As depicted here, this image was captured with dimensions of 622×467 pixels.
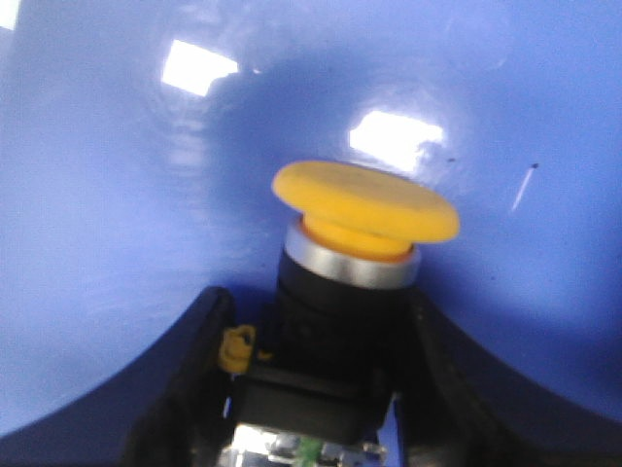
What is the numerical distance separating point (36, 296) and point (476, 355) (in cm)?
11.1

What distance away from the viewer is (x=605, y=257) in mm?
125

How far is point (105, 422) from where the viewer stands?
66 millimetres

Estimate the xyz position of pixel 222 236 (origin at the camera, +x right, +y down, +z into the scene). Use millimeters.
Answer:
(-24, 7, 125)

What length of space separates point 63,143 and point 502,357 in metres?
0.13

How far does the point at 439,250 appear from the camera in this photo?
0.12 m

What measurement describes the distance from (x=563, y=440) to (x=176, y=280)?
0.10 meters

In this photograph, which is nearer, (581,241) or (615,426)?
(615,426)

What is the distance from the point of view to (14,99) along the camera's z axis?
117mm

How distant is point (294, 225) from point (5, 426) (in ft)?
0.34

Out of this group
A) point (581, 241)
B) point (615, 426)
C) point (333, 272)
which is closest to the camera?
point (615, 426)

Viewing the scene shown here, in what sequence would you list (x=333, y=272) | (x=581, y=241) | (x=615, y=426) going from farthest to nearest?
(x=581, y=241)
(x=333, y=272)
(x=615, y=426)

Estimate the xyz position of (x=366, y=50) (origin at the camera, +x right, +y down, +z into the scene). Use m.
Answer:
(0.013, -0.039, 0.114)

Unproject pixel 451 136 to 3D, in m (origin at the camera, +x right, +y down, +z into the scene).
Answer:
(0.035, -0.019, 0.118)

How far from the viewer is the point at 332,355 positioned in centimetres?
10.5

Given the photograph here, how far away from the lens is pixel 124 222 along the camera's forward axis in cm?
12.4

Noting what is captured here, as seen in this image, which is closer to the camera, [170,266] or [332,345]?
[332,345]

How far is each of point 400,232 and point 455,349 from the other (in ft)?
0.08

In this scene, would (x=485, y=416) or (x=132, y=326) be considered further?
(x=132, y=326)

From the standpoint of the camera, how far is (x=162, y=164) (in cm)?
12.1

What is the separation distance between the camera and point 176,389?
3.05 inches

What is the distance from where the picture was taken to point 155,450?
69 millimetres

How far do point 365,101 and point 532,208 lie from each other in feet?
0.17
